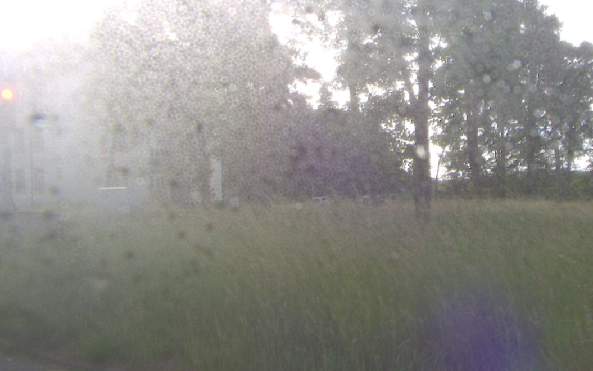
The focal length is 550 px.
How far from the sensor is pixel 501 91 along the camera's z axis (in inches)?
770

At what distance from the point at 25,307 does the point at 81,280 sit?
0.59m

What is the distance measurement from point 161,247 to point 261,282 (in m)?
1.21

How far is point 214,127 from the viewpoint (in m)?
25.1

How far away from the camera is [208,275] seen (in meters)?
5.21

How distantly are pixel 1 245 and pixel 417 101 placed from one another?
16206mm

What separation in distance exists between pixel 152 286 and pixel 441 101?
1624 cm

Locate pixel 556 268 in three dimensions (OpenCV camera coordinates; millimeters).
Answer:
(1808, 554, 3624)

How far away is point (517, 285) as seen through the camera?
13.2 ft

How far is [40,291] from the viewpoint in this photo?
648cm

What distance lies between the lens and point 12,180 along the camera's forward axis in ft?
183

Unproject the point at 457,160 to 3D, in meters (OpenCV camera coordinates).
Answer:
(15.08, -2.27, 50.10)

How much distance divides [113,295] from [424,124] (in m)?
15.0

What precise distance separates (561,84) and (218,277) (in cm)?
4568

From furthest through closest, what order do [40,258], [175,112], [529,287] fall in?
[175,112], [40,258], [529,287]

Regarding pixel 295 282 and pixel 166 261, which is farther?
pixel 166 261

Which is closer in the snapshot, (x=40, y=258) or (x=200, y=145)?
(x=40, y=258)

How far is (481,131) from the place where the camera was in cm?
4822

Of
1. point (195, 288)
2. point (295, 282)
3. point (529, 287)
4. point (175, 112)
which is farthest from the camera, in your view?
point (175, 112)

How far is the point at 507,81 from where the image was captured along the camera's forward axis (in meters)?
18.1

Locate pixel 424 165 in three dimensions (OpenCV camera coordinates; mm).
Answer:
(4524, -699, 19094)

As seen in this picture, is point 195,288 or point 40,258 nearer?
point 195,288

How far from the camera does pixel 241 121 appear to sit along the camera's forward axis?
28640 millimetres
